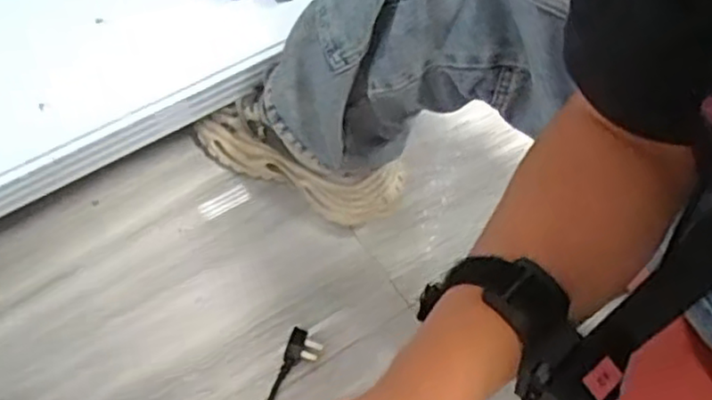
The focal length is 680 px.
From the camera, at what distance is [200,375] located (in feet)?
2.378

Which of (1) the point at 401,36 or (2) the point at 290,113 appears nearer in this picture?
(1) the point at 401,36

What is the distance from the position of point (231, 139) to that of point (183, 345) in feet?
0.815

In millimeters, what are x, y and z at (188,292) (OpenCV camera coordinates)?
(-189, 104, 766)

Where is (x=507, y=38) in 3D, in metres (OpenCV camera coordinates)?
(0.118, -0.127, 0.540)

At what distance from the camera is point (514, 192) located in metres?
0.413

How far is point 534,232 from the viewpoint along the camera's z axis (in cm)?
39.3

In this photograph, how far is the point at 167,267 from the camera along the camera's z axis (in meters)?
0.780

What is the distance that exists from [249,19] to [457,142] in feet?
1.506

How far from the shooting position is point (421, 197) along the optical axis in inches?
34.09

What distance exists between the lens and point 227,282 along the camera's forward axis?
77.6 centimetres

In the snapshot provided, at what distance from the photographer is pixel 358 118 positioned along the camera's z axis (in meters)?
0.689

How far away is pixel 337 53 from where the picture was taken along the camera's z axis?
0.609 m

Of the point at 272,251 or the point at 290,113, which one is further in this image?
the point at 272,251

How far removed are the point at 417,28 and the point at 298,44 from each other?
13.8cm

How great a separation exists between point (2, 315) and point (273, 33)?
2.288ft

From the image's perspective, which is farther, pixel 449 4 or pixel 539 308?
pixel 449 4

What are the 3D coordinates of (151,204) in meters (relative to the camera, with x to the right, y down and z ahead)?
(-0.251, 0.006, 0.821)

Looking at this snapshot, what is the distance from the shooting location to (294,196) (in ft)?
2.739

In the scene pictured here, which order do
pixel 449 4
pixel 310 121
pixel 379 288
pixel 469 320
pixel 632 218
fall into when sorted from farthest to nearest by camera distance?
pixel 379 288
pixel 310 121
pixel 449 4
pixel 632 218
pixel 469 320

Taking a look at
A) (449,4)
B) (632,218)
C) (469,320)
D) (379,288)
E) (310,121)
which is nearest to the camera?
(469,320)

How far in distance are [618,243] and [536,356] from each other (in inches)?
3.20

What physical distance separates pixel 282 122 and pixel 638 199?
40.7 cm
